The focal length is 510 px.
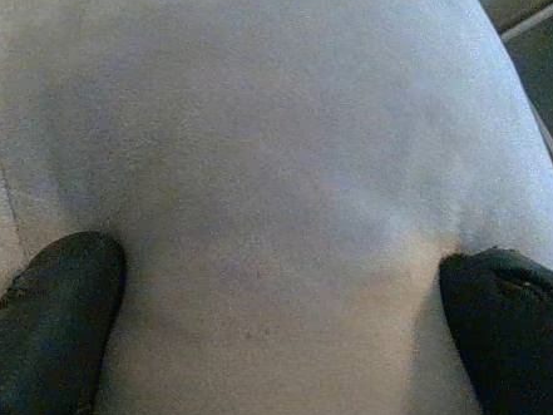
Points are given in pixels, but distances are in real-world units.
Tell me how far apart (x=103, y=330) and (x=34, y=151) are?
0.136ft

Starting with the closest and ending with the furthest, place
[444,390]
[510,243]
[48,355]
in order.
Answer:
[48,355]
[444,390]
[510,243]

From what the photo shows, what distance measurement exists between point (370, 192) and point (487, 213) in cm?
3.1

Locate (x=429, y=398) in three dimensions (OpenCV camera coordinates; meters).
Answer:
(0.026, 0.032, 0.086)

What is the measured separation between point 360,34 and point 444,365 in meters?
0.066

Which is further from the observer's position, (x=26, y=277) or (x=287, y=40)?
(x=287, y=40)

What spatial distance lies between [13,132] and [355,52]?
0.237ft

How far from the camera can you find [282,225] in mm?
91

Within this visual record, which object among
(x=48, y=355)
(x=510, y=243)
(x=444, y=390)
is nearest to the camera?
(x=48, y=355)

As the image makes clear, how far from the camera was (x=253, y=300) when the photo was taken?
0.085 m

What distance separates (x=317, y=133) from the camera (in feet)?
0.319

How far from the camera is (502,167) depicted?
118 mm

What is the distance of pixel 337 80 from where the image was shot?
0.102 m

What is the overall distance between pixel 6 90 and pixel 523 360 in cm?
10.9

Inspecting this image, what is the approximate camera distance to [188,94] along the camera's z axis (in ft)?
0.317

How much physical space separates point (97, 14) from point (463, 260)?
89mm

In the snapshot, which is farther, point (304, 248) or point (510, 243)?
point (510, 243)

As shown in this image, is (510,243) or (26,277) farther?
(510,243)

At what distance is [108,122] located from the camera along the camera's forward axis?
0.322 feet

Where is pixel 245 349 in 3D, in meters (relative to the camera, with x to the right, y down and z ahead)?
(-0.005, 0.023, 0.083)

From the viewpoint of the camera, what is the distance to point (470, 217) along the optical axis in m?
0.109

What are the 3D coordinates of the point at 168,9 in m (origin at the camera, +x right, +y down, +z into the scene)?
(-0.022, -0.040, 0.103)

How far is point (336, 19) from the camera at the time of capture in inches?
4.21
